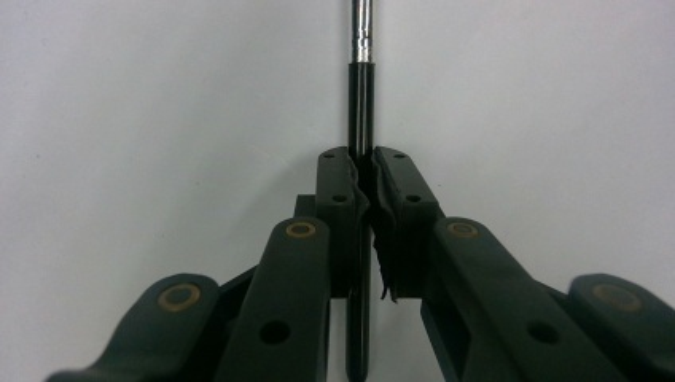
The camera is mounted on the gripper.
Operator: I want to know how far the spot at <499, 129> is from the camera. Give it in metres. Use a full sentence.
Robot: The spot at <499, 129> sits 0.108 m from the camera.
Operator: What distance is there between the spot at <499, 129> and the spot at <639, 279>? Give it in metres. Use a full sentence.
Robot: The distance of the spot at <499, 129> from the spot at <639, 279> is about 0.071 m.
Operator: Camera distance of the spot at <663, 136>? Give it in metres. Use a full sentence.
Robot: Relative to the camera, the spot at <663, 136> sits at a depth of 0.109 m.
Operator: What's the camera depth reading for the spot at <656, 78>? Give it in metres. Use a full sentence.
Robot: The spot at <656, 78> is at a depth of 0.106 m.
Operator: Give me the range from the camera to the spot at <172, 231>. Give it in metres. Use a full sentence.
Robot: The spot at <172, 231> sits 0.111 m from the camera.
Operator: The spot at <655, 152> is how far from the spot at <152, 247>? Give it in metres. Use a full sentence.
Robot: The segment joining the spot at <152, 247> and the spot at <655, 152> has a length of 0.165 m.
Operator: please estimate depth for the spot at <152, 247>
Give it in metres. Use a full sentence.
Robot: The spot at <152, 247> has a depth from the camera of 0.111 m.
Operator: How far is the spot at <655, 152> from where the picture was taken? Give it in metres. Use a full sentence.
Robot: The range from the camera to the spot at <655, 152> is 0.109 m.
